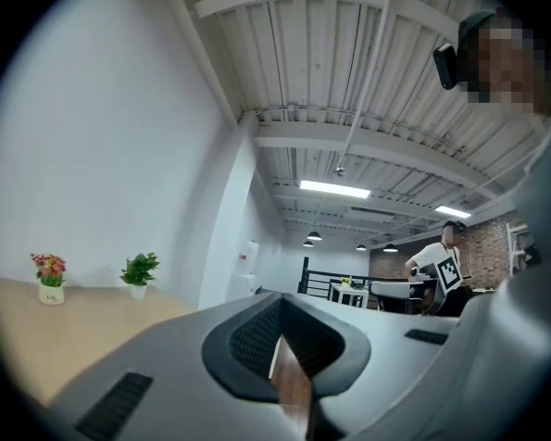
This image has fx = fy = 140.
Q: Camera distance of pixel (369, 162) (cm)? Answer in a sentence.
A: The estimated depth of pixel (369, 162) from the camera is 248.8 centimeters.
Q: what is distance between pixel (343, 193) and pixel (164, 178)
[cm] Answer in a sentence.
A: The direct distance between pixel (343, 193) and pixel (164, 178) works out to 285.6 centimeters.
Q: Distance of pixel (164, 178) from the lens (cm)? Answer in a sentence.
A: Pixel (164, 178) appears at a camera distance of 101.7 centimeters.
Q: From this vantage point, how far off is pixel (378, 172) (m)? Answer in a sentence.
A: From where the picture was taken, pixel (378, 172) is about 2.682 meters away.
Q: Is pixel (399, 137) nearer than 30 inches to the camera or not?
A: No.
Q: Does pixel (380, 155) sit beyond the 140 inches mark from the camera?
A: No.
